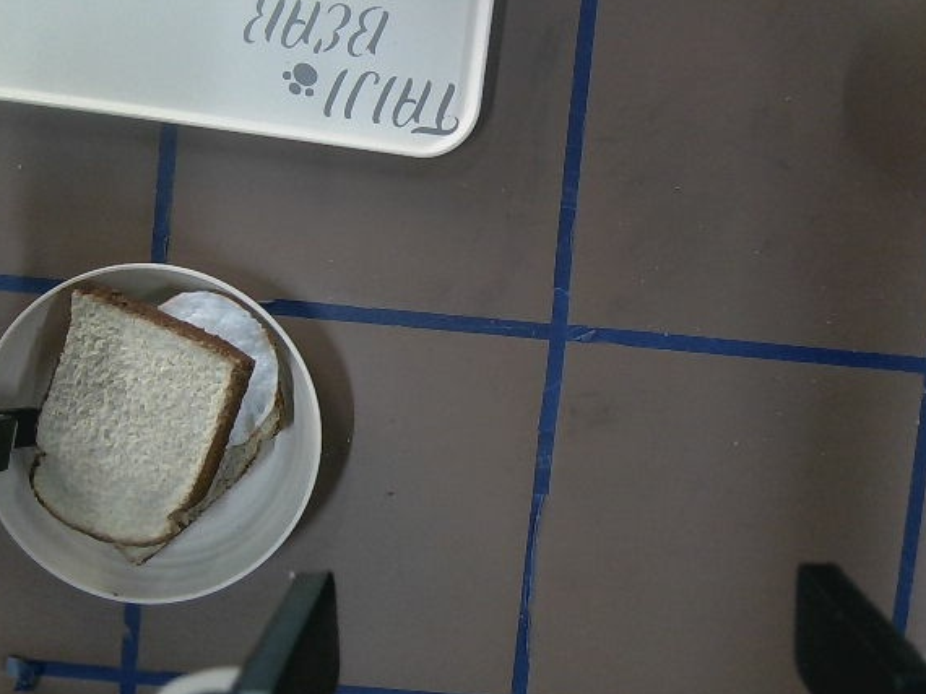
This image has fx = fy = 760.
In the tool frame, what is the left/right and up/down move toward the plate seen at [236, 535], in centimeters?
The alignment correction needed for the plate seen at [236, 535] in the end effector's frame is 17.6 cm to the left and 11.0 cm down.
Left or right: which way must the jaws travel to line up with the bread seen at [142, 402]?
Going by the photo, left.
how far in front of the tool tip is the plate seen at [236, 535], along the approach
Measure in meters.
Close to 0.286 m.
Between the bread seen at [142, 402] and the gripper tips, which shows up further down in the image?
In the image, the gripper tips appear further down.
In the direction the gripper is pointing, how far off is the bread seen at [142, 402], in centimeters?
Around 25.8 cm to go.
